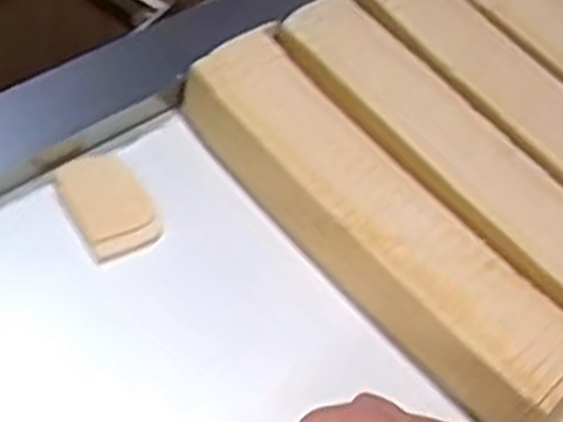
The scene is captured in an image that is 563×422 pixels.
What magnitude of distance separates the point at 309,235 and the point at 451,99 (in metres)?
0.164

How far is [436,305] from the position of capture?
61.0 centimetres

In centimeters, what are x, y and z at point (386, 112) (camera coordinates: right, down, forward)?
(8.0, -7.5, 70.7)

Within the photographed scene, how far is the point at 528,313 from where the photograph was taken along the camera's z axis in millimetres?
617

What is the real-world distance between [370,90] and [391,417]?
0.292m

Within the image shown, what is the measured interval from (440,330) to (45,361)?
0.267m

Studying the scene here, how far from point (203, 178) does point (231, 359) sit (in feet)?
0.457

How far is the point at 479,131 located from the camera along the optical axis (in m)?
0.719

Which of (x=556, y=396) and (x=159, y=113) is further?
(x=159, y=113)

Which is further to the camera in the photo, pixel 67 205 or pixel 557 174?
pixel 557 174

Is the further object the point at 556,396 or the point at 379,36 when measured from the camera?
the point at 379,36

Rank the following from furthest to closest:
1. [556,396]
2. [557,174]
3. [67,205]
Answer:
[557,174] → [67,205] → [556,396]

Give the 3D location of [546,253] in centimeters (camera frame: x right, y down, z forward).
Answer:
(18.9, 3.1, 67.4)

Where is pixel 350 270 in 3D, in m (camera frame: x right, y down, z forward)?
(0.048, 0.042, 0.648)

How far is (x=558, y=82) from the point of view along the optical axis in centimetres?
75.6

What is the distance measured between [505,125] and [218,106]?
0.224m

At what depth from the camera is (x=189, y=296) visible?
0.646m

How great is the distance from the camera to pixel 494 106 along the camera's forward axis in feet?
2.390

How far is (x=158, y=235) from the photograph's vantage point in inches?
25.79

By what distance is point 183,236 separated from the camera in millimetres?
659

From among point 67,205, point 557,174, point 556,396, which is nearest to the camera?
point 556,396

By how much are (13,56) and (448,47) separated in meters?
1.507

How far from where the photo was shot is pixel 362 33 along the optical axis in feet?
2.457
